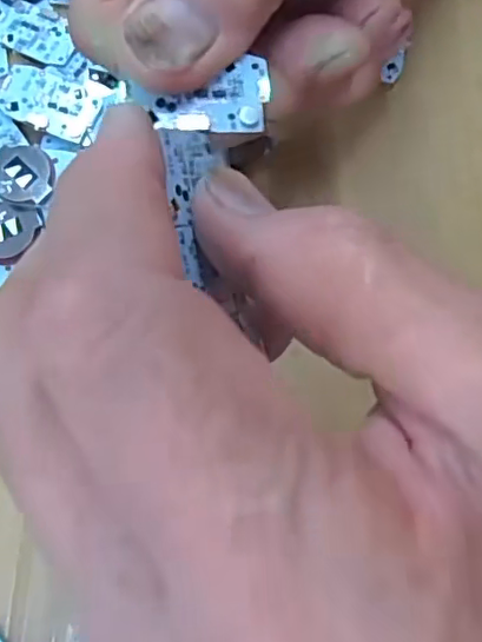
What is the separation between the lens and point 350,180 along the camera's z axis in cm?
20.5

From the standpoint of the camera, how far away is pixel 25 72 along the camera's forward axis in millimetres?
188

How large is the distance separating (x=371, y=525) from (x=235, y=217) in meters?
0.058

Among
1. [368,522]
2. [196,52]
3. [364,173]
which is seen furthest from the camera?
[364,173]

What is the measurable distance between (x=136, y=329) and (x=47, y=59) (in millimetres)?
160

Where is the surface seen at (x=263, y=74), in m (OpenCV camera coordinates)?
(0.005, -0.051, 0.130)

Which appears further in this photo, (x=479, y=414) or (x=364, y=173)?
(x=364, y=173)

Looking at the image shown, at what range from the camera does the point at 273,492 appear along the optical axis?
6.9 centimetres

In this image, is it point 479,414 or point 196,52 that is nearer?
point 479,414

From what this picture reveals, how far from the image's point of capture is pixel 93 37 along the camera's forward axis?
0.130m

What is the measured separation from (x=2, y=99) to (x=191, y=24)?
3.57 inches

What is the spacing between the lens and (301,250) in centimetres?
10.4

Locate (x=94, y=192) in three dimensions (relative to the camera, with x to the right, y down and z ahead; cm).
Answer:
(-2.0, -1.8, 8.7)

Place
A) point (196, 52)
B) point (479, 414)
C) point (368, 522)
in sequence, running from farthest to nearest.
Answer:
point (196, 52)
point (479, 414)
point (368, 522)

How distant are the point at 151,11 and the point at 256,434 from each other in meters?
0.089

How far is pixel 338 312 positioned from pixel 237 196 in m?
0.030

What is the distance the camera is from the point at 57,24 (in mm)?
200

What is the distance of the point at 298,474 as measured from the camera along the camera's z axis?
0.231 feet

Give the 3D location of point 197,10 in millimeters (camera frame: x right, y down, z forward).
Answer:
(-8, -61, 121)

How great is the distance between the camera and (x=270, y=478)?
70mm

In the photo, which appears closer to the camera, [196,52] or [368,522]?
[368,522]

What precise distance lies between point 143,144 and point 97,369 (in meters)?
0.039

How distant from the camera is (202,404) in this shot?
0.231 ft
